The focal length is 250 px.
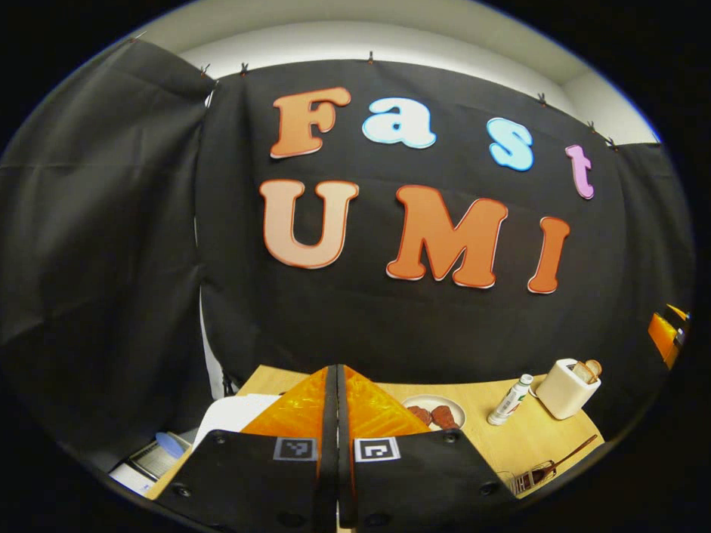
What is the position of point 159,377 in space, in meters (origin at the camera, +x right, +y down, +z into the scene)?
(-0.693, 0.460, 0.563)

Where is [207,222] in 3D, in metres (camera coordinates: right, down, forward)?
(-0.581, -0.203, 0.813)

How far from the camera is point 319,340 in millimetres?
803

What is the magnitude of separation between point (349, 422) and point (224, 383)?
1.247 m

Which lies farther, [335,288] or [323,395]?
[335,288]

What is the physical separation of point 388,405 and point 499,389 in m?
0.850

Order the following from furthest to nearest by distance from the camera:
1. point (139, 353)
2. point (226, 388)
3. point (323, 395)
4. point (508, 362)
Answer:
point (226, 388) > point (508, 362) > point (139, 353) > point (323, 395)

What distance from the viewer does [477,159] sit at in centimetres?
63.5

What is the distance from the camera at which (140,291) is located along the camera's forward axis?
527mm

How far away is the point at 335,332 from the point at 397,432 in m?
0.736

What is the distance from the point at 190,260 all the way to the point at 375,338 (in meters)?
0.767

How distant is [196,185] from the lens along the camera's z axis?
2.575ft

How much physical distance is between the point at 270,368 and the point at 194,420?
622mm

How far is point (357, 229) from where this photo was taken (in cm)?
71.3

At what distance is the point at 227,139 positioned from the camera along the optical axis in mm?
751

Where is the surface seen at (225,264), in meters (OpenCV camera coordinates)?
(-0.506, -0.010, 0.848)

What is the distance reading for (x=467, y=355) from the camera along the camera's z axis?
72.1cm

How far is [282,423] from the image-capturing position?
3.12 inches

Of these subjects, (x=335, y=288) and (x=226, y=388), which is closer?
(x=335, y=288)

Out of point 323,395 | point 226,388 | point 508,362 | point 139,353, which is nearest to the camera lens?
point 323,395

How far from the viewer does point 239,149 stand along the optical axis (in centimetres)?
76.9

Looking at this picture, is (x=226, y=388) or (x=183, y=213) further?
(x=226, y=388)

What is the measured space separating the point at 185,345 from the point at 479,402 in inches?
43.33
